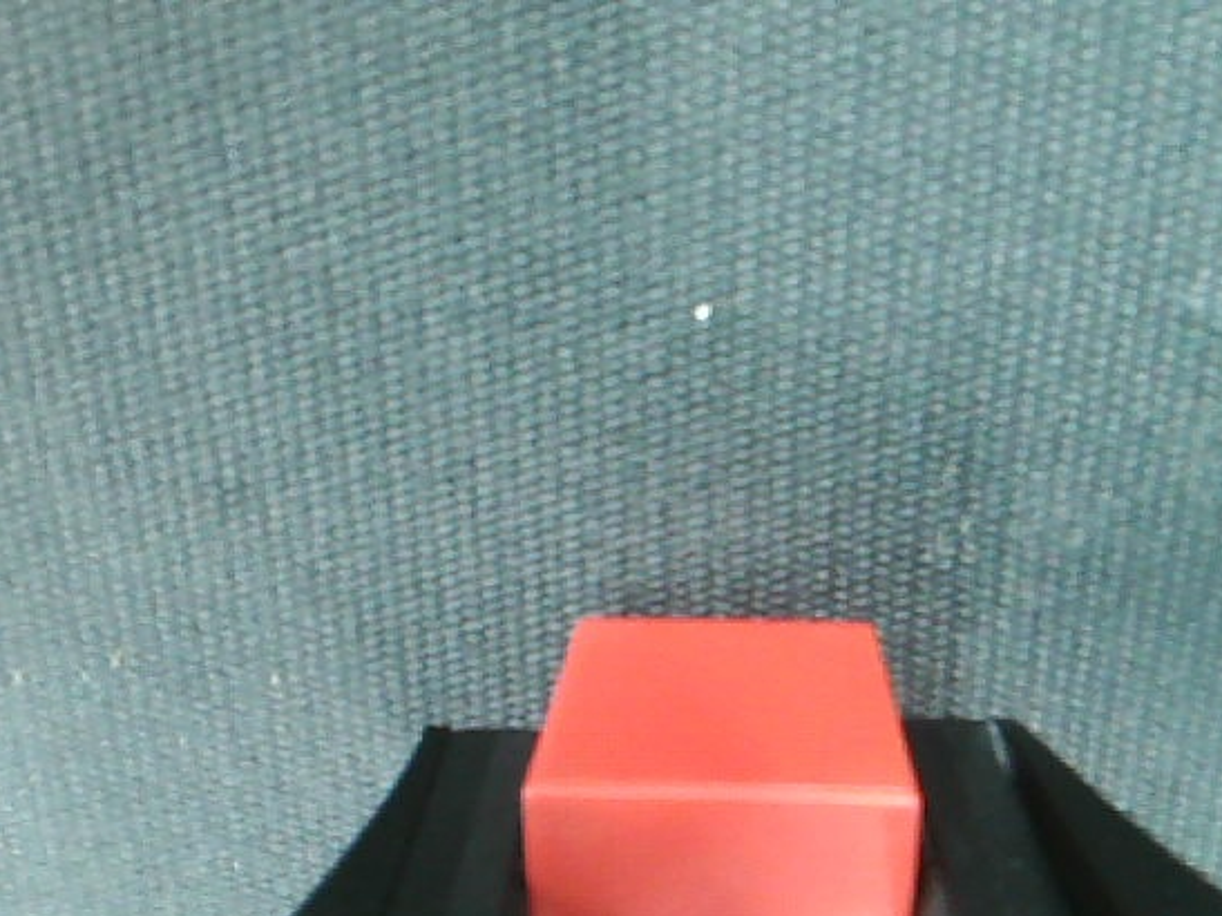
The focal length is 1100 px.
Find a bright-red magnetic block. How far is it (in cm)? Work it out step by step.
Location: (724, 803)
Opposite edges: (526, 845), (917, 845)
Apparent size = 917 - 526 = 391 px
Actual size ~ 3.2 cm
Depth = focal length * actual size / apparent size = 1100 * 3.2 / 391 = 9.0 cm
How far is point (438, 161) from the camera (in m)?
0.11
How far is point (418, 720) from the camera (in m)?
0.13
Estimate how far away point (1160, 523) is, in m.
0.12
